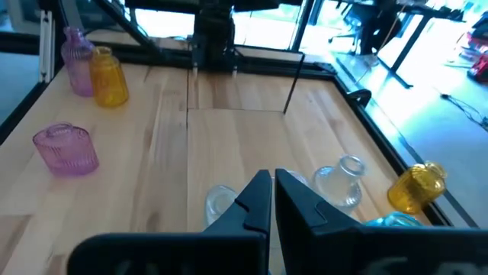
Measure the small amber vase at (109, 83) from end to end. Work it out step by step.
Physical size ≈ 11.9 cm
Edges: (103, 46), (113, 107)
Size in pixels = √((113 - 103)² + (107 - 46)²) = 62 px
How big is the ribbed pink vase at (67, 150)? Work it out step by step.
Physical size ≈ 8.5 cm
Edges: (54, 124), (79, 175)
Size in pixels = √((79 - 54)² + (175 - 124)²) = 57 px
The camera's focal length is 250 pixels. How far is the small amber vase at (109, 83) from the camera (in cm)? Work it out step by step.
Depth = focal length × physical size / size in pixels = 250 × 11.9 / 62 = 48.0 cm
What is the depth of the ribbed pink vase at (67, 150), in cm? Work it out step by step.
Depth = focal length × physical size / size in pixels = 250 × 8.5 / 57 = 37.3 cm
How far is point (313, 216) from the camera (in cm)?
6.5
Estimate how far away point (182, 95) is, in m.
0.584
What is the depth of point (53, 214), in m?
0.337
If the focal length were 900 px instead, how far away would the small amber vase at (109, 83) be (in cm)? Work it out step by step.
Depth = focal length × physical size / size in pixels = 900 × 11.9 / 62 = 172.7 cm
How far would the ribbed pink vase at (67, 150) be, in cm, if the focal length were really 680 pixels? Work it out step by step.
Depth = focal length × physical size / size in pixels = 680 × 8.5 / 57 = 101.4 cm
